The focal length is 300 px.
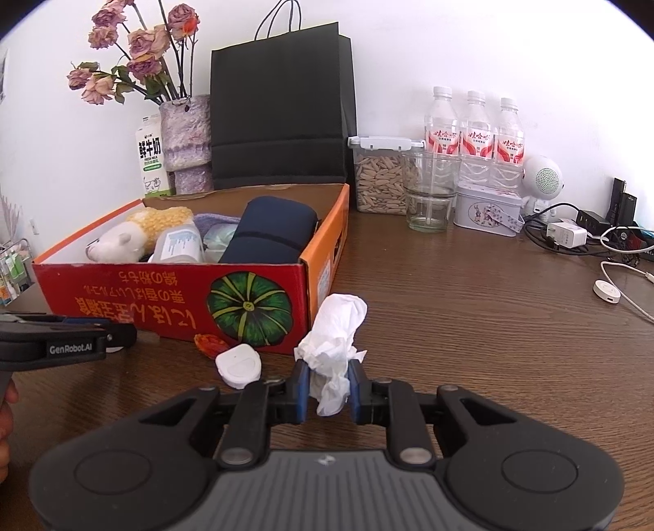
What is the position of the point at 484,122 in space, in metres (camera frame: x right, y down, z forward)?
(0.264, -0.291, 0.402)

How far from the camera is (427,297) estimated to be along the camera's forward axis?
0.863 ft

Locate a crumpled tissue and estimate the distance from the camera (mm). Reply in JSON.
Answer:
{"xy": [335, 339], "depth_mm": 141}

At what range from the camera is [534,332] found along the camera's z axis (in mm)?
211

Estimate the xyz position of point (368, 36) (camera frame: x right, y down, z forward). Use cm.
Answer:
(7.3, -47.1, 39.9)

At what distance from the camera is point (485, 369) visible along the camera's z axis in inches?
7.22

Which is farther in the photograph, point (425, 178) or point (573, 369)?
point (425, 178)

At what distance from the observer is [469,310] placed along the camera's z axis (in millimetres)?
241

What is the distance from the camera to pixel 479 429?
0.06m

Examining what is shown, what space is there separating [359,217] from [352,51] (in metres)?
0.33

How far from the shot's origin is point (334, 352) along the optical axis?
0.13 meters

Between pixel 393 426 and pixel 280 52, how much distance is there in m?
0.53

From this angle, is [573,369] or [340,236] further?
[340,236]

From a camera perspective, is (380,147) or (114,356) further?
(380,147)

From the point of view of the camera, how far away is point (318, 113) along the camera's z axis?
0.41 meters

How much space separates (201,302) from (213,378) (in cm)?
5.1

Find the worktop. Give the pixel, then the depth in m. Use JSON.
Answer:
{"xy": [491, 327], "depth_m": 0.221}

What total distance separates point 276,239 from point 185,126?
42.2 centimetres

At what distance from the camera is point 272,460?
0.176 feet
